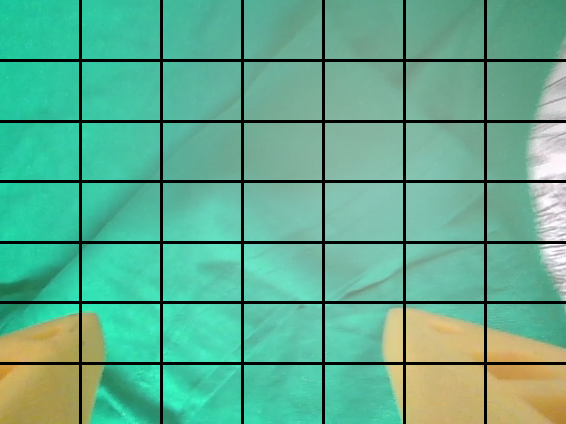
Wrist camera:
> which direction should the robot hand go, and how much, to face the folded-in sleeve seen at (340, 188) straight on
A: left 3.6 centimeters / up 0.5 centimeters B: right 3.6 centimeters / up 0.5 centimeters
B
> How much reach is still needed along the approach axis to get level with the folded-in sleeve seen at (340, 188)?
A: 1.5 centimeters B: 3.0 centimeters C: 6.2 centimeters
C
